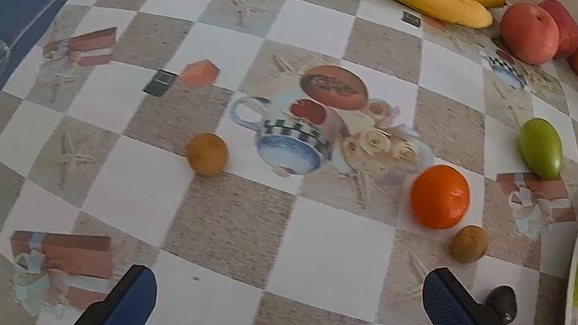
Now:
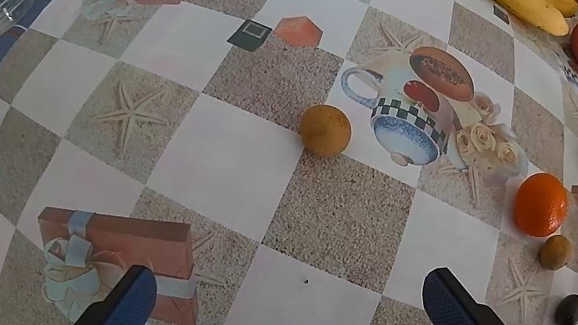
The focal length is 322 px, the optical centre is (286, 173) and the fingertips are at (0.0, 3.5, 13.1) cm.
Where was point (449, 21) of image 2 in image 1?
[347, 37]
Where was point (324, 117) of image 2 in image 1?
[198, 143]
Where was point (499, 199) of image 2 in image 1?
[395, 197]
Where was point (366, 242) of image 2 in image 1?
[247, 245]
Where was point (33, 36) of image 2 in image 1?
[4, 98]
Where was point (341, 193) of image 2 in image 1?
[225, 205]
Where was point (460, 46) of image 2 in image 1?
[356, 59]
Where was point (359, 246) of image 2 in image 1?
[240, 248]
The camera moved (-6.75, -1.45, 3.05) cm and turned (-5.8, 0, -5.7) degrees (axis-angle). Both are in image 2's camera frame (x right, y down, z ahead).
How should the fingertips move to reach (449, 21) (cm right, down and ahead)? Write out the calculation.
Same point in image 1: (347, 37)
Lens distortion: too large to triangulate
Depth ~ 21.9 cm
Right of the camera ~ 13.4 cm
Down from the camera ~ -12.5 cm
From the fingertips = (right, down, depth) - fingertips = (13.4, -12.5, 21.9) - (0.0, 3.5, 13.1) = (13.4, -16.0, 8.8) cm
Is that point where the fingertips would close? no
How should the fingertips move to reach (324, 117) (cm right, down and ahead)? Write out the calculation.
Same point in image 1: (198, 143)
Lens distortion: small
With the camera's turn undone = (198, 143) rotated by (5.8, 0, 5.7) degrees = (202, 101)
Shift in x = 202 - 324 = -122 px
Pixels from centre = 202 - 286 = -84 px
Depth = (focal length * move right - pixels from centre * move ahead) / shift = (322 * (-6.75) - (-84) * 3.05) / (-122) = (-2173.5 - (-256.2)) / (-122) = -1917.3 / (-122) = 15.7 cm
Right of the camera = (x - centre x) * depth / focal length = (324 - 286) * 15.7 / 322 = 1.9 cm
Down from the camera = (y - centre y) * depth / focal length = (117 - 173) * 15.7 / 322 = -2.7 cm
From the fingertips = (right, down, depth) - fingertips = (1.9, -2.7, 15.7) - (0.0, 3.5, 13.1) = (1.9, -6.2, 2.6) cm
Is that point where the fingertips would close? no
